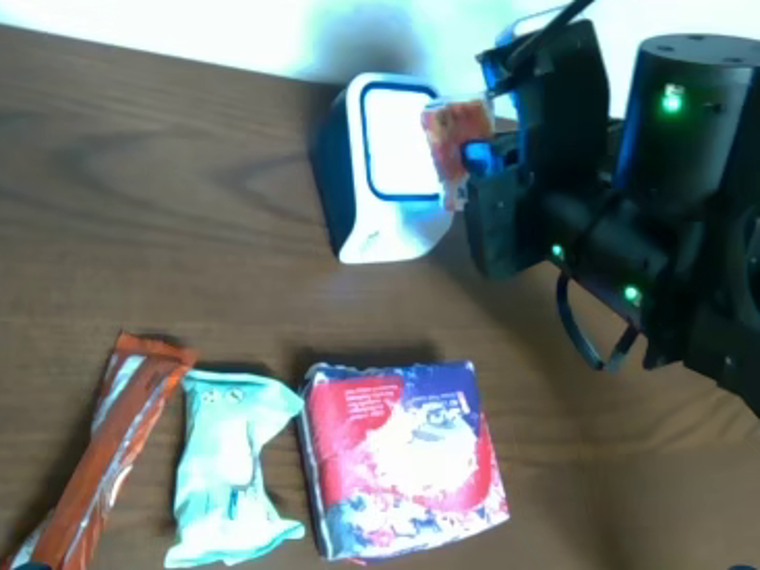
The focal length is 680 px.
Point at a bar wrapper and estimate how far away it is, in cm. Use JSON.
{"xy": [404, 477], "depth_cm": 43.2}
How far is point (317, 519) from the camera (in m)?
0.441
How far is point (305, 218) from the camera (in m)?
0.528
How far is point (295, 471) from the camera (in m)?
0.464
